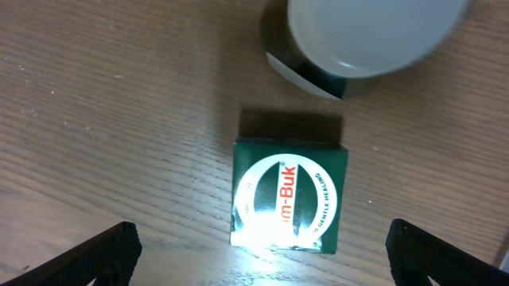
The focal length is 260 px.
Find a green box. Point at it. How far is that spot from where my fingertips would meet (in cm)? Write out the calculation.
Where the fingertips would meet: pixel (253, 234), depth ≈ 9.5 cm
Green box: pixel (289, 171), depth ≈ 13.9 cm
Forward = object depth − fingertip depth = 13.9 − 9.5 = 4.4 cm
Right of the fingertips ≈ 1.9 cm
Down from the fingertips ≈ -1.8 cm
Straight-line distance = √(forward² + right² + down²) = √(4.4² + 1.9² + (-1.8)²) = 5.1 cm
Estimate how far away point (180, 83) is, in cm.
16.0
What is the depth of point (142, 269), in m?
0.191
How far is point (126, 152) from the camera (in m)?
0.172
